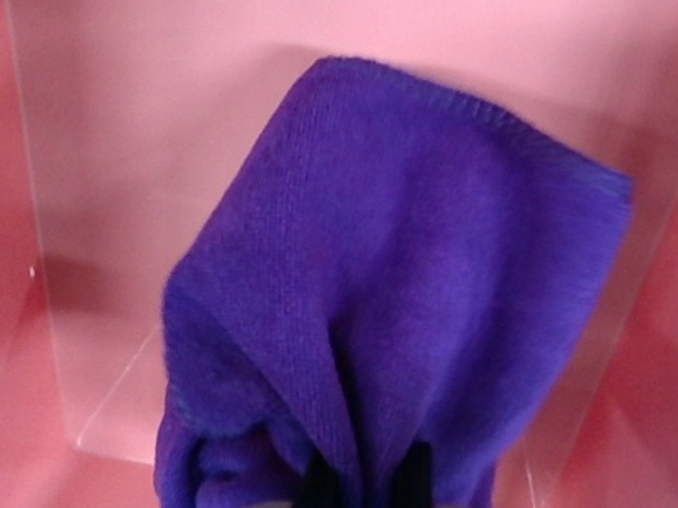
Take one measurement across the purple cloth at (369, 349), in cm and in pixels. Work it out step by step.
Physical size ≈ 8.8 cm
Endpoints: (190, 251), (521, 432)
Apparent size = √((521 − 190)² + (432 − 251)²) = 377 px
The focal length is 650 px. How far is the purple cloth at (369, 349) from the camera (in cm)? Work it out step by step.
Depth = focal length × physical size ÷ apparent size = 650 × 8.8 ÷ 377 = 15.2 cm
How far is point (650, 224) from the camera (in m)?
0.226
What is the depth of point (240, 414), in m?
0.145
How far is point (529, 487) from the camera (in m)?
0.297
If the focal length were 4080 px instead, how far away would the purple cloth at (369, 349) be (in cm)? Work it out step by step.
Depth = focal length × physical size ÷ apparent size = 4080 × 8.8 ÷ 377 = 95.2 cm
